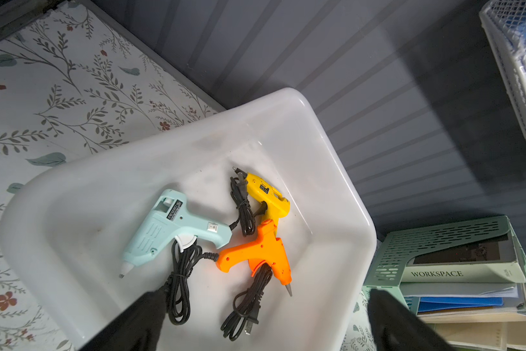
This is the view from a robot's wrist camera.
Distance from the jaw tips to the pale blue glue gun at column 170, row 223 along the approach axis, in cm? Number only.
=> 16.3
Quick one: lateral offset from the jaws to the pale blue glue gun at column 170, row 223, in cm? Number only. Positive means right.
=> -12.0
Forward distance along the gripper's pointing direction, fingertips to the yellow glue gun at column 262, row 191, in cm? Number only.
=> 27.4
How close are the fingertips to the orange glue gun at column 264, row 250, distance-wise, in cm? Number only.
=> 24.9
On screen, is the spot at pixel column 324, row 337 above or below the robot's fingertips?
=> below
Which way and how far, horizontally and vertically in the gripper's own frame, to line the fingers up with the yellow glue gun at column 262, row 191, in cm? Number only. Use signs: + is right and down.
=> (-0.1, 10.6)
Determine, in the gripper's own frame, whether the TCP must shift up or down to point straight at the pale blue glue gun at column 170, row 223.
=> down
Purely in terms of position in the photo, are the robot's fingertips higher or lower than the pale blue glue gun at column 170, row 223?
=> lower
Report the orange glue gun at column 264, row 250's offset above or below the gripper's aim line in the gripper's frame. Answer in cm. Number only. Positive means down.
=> 15.8
